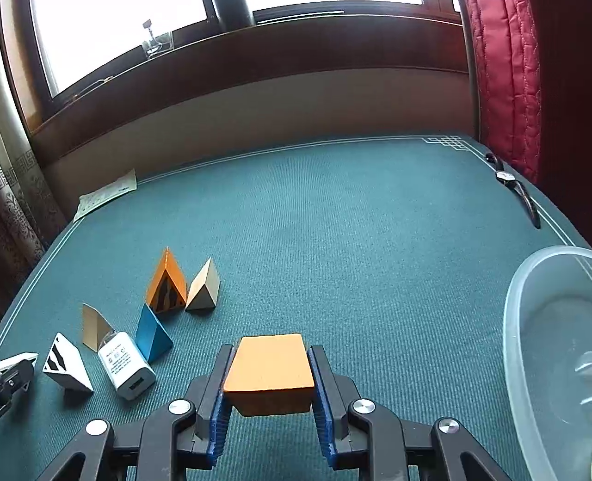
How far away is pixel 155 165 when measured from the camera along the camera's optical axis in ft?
1.82

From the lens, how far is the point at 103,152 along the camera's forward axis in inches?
20.81

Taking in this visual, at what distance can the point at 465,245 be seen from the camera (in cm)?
22.8

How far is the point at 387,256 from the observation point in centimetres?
23.2

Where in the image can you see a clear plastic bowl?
[551,476]

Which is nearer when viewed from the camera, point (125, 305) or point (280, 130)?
point (125, 305)

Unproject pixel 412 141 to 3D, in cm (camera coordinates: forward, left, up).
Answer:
(43.6, -19.7, 17.1)

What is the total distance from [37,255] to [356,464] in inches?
32.63

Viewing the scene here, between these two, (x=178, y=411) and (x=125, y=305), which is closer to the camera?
(x=178, y=411)

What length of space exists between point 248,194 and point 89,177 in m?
0.50

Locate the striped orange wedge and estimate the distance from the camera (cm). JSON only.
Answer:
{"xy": [167, 286], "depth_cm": 20.3}

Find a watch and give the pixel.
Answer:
(515, 186)

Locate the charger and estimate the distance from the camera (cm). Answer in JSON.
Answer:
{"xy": [125, 365], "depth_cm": 15.4}

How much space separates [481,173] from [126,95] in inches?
25.76

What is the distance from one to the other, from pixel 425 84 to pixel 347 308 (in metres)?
0.50

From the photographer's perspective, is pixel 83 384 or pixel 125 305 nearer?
pixel 83 384

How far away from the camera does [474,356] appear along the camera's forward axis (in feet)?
0.48

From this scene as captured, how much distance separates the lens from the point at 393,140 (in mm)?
445

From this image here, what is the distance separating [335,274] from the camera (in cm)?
22.4

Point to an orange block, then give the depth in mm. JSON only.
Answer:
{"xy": [269, 367], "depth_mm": 92}

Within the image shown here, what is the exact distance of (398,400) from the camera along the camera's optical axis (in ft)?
0.45

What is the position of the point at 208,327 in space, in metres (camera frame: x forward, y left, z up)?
(0.199, 0.065, -0.064)
